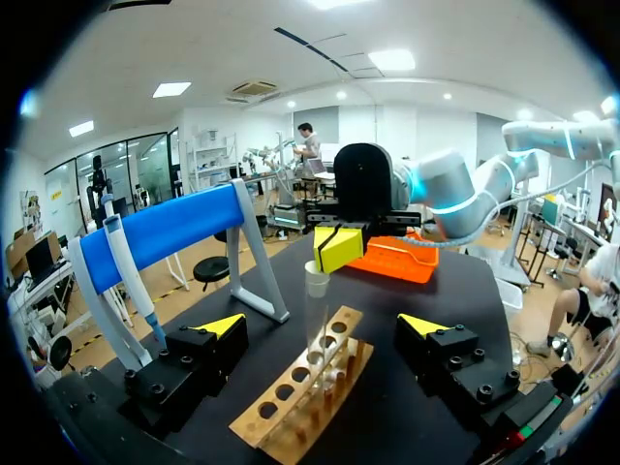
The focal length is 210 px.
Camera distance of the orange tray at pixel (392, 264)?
The camera is 49.8 centimetres from the orange tray at pixel (392, 264).

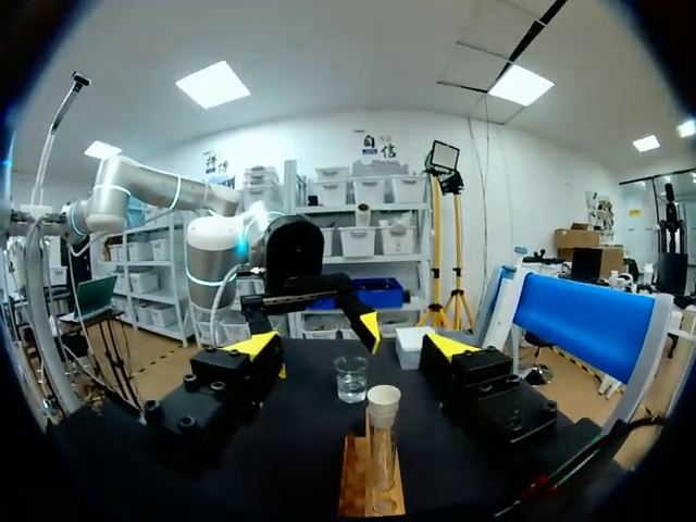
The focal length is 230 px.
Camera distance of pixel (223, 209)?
The camera is 63.4 centimetres from pixel (223, 209).

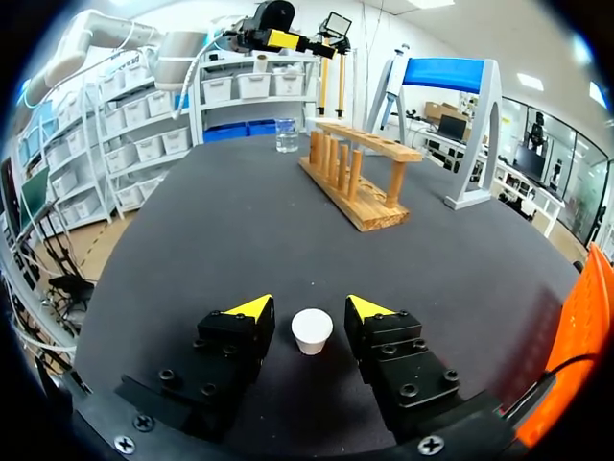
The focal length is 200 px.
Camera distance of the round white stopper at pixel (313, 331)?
The camera is 9.3 centimetres from the round white stopper at pixel (313, 331).

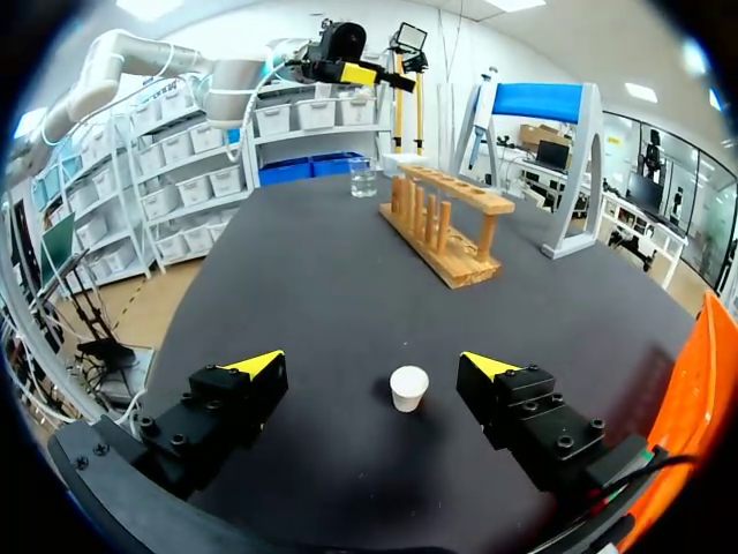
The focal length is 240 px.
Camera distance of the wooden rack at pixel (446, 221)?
The camera is 24.0 centimetres from the wooden rack at pixel (446, 221).

